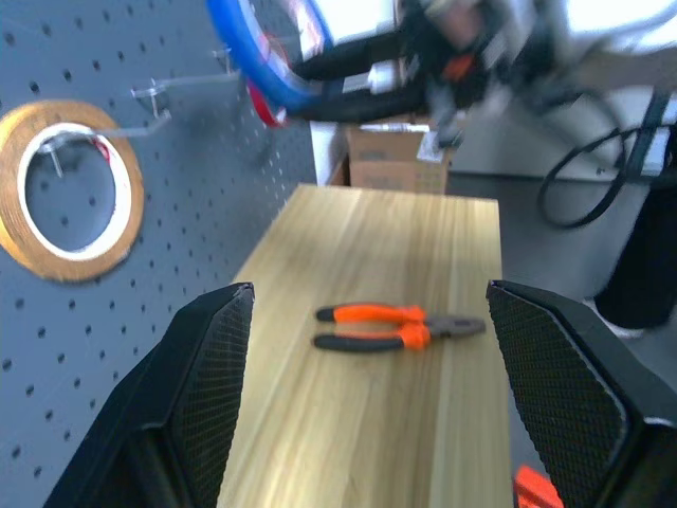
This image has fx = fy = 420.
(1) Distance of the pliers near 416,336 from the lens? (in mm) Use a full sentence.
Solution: The range from the camera to the pliers near 416,336 is 386 millimetres.
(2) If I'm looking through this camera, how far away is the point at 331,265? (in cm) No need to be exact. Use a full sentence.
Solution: Looking through the camera, the point at 331,265 is about 49 centimetres away.
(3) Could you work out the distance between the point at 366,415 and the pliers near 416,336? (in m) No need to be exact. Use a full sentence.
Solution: The point at 366,415 and the pliers near 416,336 are 0.09 metres apart.
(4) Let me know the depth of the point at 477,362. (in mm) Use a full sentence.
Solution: Measured from the camera, the point at 477,362 is 374 millimetres away.
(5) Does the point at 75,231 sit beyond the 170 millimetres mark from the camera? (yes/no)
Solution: yes
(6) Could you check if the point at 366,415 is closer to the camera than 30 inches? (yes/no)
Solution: yes
